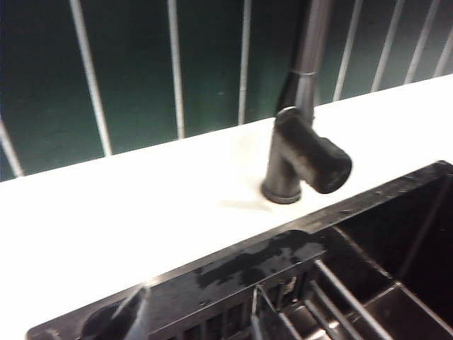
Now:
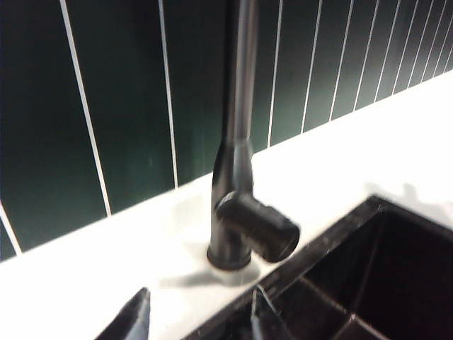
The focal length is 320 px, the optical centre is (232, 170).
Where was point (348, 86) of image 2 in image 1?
[433, 48]
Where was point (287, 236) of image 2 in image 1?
[339, 167]
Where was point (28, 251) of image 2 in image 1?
[115, 154]
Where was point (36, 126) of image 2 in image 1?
[132, 42]
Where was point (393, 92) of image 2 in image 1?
out of view
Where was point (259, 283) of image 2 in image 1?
[306, 216]
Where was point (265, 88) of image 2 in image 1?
[339, 37]
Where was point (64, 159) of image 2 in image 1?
[151, 76]
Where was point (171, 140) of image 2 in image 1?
[241, 76]
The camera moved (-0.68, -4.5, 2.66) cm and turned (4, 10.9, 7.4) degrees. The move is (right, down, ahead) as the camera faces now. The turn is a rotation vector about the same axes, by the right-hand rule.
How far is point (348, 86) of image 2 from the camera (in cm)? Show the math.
Same point in image 1: (433, 48)
Lens distortion: small
Without the rotation = (433, 48) rotated by (-4, -10.9, -7.4) degrees = (339, 64)
Parallax in y = 64 − 86 = -22 px
Pixels from centre = 64 − 170 = -106 px
Depth = (focal length × move down − pixels from centre × move ahead) ÷ parallax = (320 × (-4.5) − (-106) × 2.66) ÷ (-22) = (-1440 − (-281.96)) ÷ (-22) = -1158.04 ÷ (-22) = 52.6 cm
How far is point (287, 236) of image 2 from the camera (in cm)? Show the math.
Same point in image 1: (339, 167)
Lens distortion: small
Without the rotation = (339, 167) rotated by (-4, -10.9, -7.4) degrees = (275, 180)
Parallax in y = 180 − 236 = -56 px
Pixels from centre = 180 − 170 = 10 px
Depth = (focal length × move down − pixels from centre × move ahead) ÷ parallax = (320 × (-4.5) − 10 × 2.66) ÷ (-56) = (-1440 − 26.6) ÷ (-56) = -1466.6 ÷ (-56) = 26.2 cm
